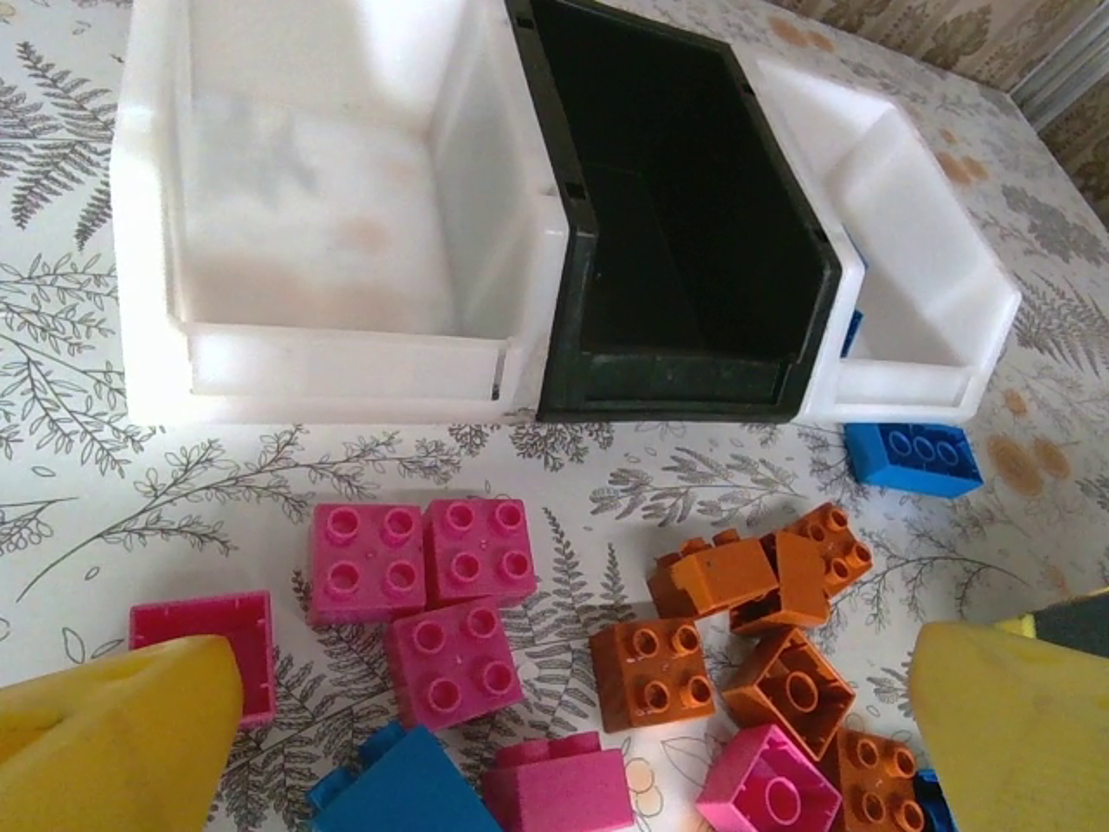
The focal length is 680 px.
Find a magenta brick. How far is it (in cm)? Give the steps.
Pixel: (453, 668)
Opposite edges: (394, 681), (509, 649)
Apparent span = √((509 - 394)² + (681 - 649)²) = 119 px
Physical span ≈ 3.4 cm
Distance from the camera = focal length · physical span / apparent span = 680 · 3.4 / 119 = 19.4 cm
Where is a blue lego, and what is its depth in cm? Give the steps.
Pixel: (907, 458)
Opposite edges: (912, 490), (914, 424)
Apparent span = √((914 - 912)² + (490 - 424)²) = 66 px
Physical span ≈ 3.3 cm
Distance from the camera = focal length · physical span / apparent span = 680 · 3.3 / 66 = 34.0 cm
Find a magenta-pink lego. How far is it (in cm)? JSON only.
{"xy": [233, 616], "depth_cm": 17.2}
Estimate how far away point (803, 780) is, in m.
0.215
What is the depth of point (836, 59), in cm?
58.3
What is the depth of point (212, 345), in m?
0.183
